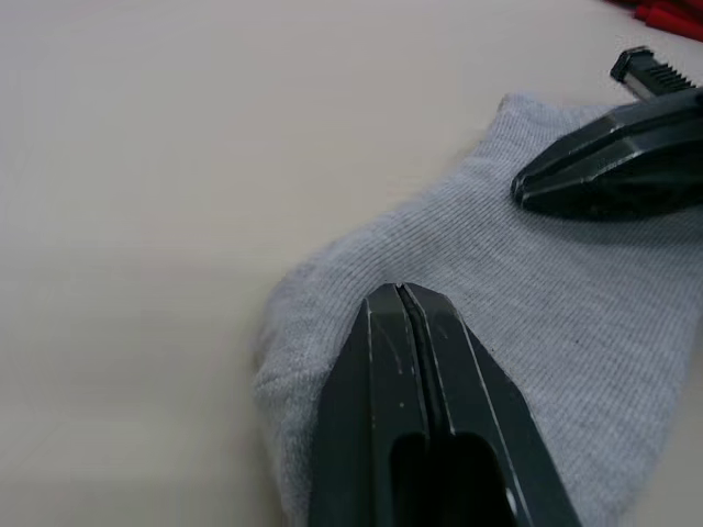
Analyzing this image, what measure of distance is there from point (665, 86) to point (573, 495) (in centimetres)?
15.1

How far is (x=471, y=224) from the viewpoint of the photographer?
11.8 cm

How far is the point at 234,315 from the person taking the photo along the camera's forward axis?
99mm

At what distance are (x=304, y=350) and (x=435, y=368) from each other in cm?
2.5

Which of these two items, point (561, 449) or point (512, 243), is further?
point (512, 243)

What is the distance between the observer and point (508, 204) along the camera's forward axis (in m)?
0.127

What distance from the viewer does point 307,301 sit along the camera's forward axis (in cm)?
8.9

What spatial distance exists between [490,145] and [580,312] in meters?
0.067

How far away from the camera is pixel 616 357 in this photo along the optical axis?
0.098m

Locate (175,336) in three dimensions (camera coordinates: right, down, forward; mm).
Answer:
(-39, 16, 95)

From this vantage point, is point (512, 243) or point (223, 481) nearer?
point (223, 481)

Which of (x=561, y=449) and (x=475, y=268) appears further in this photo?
(x=475, y=268)

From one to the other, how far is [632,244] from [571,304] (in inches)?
1.43

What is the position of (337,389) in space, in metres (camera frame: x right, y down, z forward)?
(-0.002, 0.019, 0.065)

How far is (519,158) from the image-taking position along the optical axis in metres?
0.144

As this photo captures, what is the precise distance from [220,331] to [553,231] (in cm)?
9.5

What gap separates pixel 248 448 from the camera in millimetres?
79

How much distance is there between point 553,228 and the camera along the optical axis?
0.125 metres

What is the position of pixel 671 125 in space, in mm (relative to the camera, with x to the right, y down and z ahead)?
(98, -42, 130)

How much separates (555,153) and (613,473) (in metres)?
0.086

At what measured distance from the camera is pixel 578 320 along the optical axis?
0.343 ft
